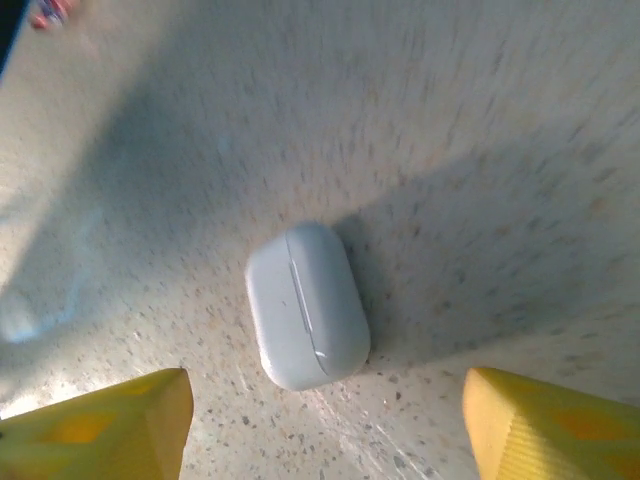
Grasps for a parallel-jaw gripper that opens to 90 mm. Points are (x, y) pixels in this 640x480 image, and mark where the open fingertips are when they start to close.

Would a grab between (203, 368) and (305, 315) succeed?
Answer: No

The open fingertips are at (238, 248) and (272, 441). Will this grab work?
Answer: No

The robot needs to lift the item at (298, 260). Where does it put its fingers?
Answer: [[290, 214], [351, 417]]

